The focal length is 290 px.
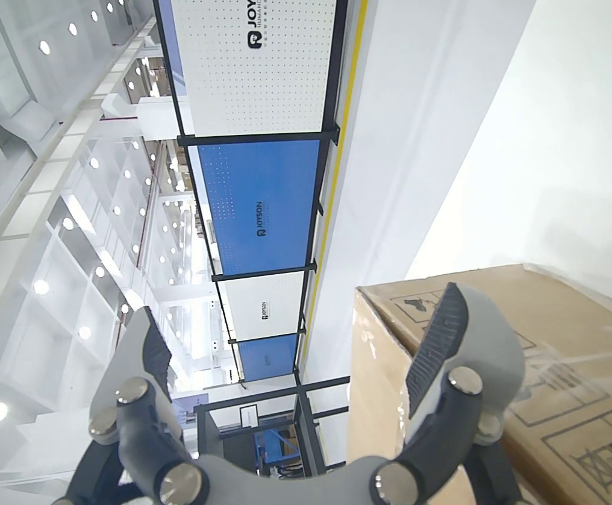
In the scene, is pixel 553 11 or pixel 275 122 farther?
pixel 275 122

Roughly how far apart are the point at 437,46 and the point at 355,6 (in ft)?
3.004

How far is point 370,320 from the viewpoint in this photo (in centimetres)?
20.2

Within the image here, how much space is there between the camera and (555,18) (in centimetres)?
19.8

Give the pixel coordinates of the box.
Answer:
[576, 391]

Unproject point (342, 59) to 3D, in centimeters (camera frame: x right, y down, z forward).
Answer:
(25.0, -131.9, 204.8)

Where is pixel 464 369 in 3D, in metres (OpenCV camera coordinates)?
(0.041, 0.031, 0.072)

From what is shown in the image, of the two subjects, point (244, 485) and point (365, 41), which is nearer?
point (244, 485)

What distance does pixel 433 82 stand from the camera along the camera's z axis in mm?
1263

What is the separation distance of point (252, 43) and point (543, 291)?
2141mm

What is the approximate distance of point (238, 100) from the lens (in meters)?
2.032

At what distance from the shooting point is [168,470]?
59mm

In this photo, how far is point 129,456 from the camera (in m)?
0.062

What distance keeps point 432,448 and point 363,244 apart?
211.7 centimetres

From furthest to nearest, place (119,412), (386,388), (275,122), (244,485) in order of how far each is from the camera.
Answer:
(275,122) → (386,388) → (119,412) → (244,485)

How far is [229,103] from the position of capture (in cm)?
203.5

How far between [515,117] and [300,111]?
7.040ft

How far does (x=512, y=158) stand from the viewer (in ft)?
0.817
